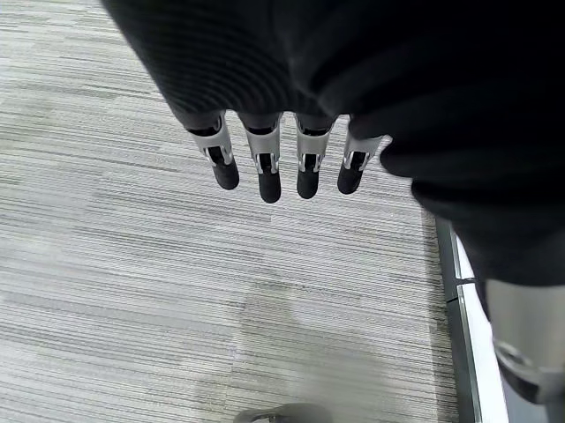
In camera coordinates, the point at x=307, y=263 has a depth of 541 mm.
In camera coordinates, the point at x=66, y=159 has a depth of 639 mm.
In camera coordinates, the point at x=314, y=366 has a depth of 460 mm.
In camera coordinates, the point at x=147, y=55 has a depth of 69 mm.
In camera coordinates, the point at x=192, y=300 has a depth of 507 mm.
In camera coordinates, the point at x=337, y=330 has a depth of 485 mm.
